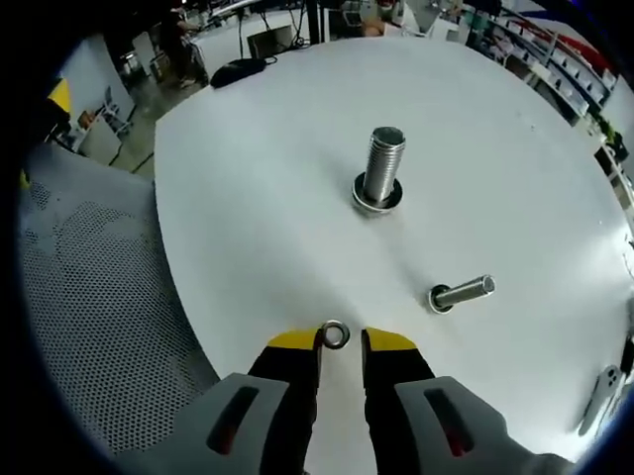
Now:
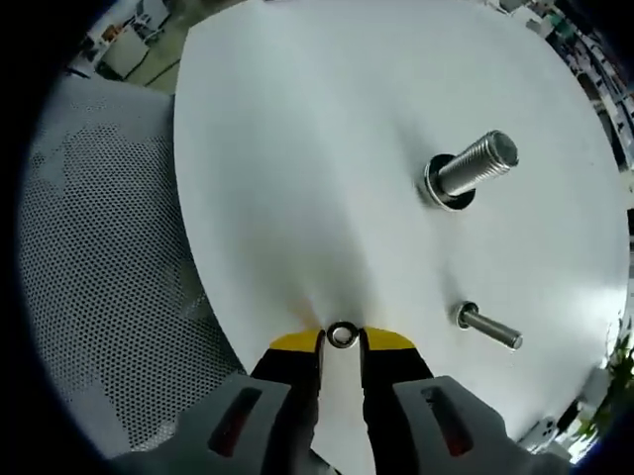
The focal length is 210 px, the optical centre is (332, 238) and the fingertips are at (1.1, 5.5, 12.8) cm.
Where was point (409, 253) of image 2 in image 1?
[360, 258]
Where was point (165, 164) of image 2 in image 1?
[153, 245]
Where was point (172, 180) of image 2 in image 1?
[160, 251]
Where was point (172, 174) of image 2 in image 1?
[160, 248]
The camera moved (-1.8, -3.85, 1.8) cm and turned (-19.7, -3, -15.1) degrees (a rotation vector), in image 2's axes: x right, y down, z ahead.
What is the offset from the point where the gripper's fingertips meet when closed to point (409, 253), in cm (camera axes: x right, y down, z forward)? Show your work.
Same point in image 1: (360, 258)
Lens distortion: small
Corrected for the turn = (360, 258) rotated by (19.7, 3, 15.1) degrees = (375, 194)
Disparity in y = 194 - 253 = -59 px
Pixels from centre = 194 - 238 = -44 px
Depth = (focal length * move down - pixels from centre * move ahead) / disparity = (210 * (-3.85) - (-44) * 1.8) / (-59) = (-808.5 - (-79.2)) / (-59) = -729.3 / (-59) = 12.4 cm
Right of the camera ≈ 4.8 cm
Down from the camera ≈ 0.9 cm
From the fingertips = (right, down, depth) - fingertips = (4.8, 0.9, 12.4) - (1.1, 5.5, 12.8) = (3.7, -4.6, -0.4) cm
Would closing now pinch that exact spot? no
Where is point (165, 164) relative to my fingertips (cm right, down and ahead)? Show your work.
Same point in image 1: (153, 245)
Lens distortion: too large to triangulate
Estimated depth ≈ 13.7 cm
Right of the camera ≈ -15.1 cm
Down from the camera ≈ -6.7 cm
From the fingertips = (right, down, depth) - fingertips = (-15.1, -6.7, 13.7) - (1.1, 5.5, 12.8) = (-16.2, -12.2, 0.9) cm
Would closing now pinch that exact spot? no
